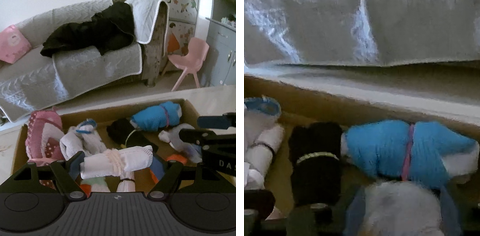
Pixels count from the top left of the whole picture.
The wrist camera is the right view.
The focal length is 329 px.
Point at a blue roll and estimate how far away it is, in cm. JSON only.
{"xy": [404, 150], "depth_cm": 21.3}
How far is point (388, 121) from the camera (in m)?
0.229
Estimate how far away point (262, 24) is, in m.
1.059
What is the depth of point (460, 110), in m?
0.307
